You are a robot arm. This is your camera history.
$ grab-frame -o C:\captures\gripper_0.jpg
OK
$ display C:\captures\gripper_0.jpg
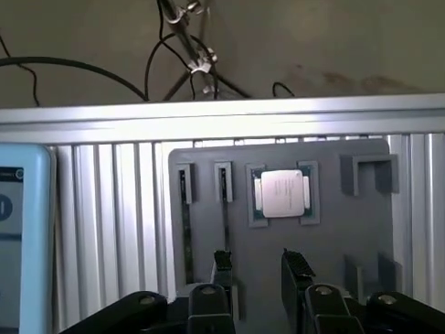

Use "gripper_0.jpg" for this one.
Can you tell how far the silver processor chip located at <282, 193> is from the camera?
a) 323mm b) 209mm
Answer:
a
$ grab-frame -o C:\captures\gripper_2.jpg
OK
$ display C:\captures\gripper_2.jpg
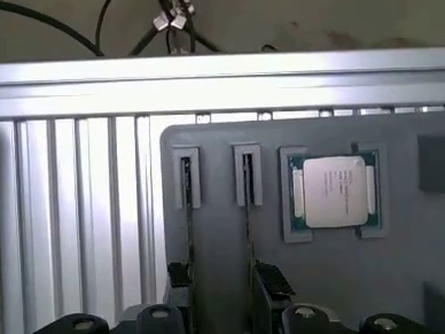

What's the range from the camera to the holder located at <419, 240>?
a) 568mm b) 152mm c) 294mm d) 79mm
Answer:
c
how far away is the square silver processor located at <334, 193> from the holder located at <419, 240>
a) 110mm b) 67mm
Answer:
b
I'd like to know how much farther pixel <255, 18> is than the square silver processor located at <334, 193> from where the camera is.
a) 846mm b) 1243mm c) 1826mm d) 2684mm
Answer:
a
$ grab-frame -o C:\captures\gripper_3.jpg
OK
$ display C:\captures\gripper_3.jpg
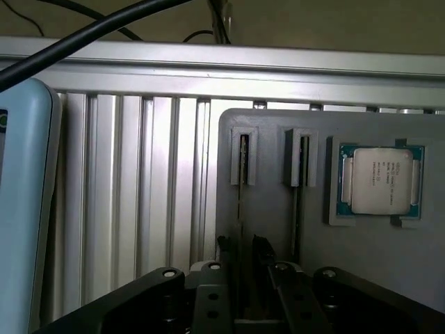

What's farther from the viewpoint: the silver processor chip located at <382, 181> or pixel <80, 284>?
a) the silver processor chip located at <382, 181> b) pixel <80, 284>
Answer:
b
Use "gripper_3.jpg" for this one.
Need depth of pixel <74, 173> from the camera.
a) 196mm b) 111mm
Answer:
a
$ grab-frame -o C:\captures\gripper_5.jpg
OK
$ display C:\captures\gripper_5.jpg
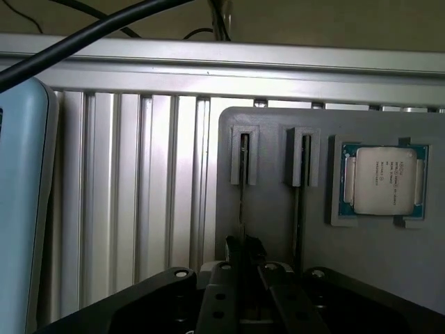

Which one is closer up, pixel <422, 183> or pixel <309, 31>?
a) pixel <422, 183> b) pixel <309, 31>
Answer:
a
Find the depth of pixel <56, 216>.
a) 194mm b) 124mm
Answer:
a
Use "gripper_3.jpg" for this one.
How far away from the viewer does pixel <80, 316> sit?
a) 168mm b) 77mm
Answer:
b
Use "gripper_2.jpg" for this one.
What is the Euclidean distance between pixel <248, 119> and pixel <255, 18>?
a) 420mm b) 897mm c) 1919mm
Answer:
b
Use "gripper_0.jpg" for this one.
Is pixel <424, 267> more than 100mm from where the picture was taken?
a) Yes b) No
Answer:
a
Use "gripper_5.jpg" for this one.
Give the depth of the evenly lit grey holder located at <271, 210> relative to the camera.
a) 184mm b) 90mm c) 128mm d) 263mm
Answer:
a
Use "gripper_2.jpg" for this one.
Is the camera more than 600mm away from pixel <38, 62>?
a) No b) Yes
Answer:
a
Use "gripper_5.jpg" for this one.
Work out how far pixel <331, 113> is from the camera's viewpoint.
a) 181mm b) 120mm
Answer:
a
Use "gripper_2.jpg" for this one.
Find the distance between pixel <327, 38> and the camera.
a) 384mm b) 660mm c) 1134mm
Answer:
c
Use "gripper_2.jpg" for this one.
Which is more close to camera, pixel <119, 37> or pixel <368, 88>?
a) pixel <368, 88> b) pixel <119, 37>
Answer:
a
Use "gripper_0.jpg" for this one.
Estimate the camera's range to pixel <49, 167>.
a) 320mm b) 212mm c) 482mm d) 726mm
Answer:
a
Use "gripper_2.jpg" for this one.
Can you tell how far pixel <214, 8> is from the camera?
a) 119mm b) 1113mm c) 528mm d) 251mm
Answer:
b
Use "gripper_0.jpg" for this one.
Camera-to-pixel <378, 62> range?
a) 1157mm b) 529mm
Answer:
a
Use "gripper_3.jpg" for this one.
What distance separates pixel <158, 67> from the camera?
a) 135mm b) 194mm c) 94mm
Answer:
b
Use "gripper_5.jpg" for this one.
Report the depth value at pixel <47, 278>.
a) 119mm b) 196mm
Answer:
b
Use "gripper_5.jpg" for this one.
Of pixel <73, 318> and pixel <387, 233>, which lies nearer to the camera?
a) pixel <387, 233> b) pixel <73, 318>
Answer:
b
